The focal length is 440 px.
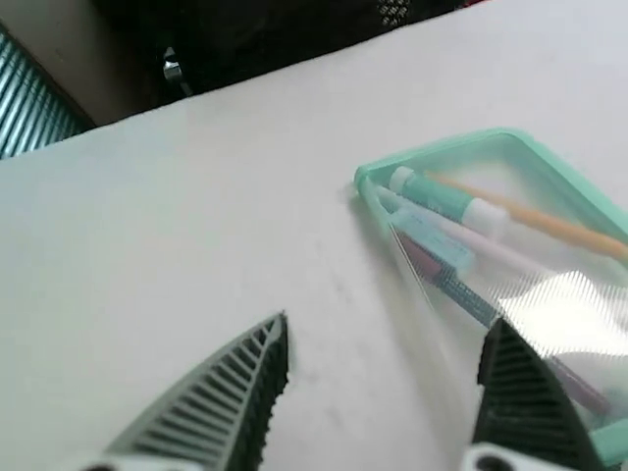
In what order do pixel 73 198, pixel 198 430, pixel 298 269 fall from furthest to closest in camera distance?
pixel 73 198, pixel 298 269, pixel 198 430

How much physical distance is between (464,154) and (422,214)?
0.219 ft

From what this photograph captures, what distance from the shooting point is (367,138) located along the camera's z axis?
37.1 cm

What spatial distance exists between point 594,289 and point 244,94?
35.0 centimetres

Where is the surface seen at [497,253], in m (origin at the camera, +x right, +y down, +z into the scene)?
(0.114, 0.011, 0.278)

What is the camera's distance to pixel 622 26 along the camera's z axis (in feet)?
1.270

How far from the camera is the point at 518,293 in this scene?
0.259 metres

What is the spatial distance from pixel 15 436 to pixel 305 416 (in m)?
0.185

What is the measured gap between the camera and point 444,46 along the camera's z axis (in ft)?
1.395

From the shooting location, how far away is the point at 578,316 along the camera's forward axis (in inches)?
9.55

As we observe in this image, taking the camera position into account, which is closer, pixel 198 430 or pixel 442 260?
pixel 198 430

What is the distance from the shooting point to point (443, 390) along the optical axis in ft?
0.771

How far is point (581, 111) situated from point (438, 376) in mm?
238

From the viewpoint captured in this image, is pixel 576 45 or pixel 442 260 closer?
pixel 442 260

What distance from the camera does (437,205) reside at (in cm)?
30.4

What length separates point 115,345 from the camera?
11.77 inches

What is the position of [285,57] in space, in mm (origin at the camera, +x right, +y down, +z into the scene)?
(-41, -242, 599)
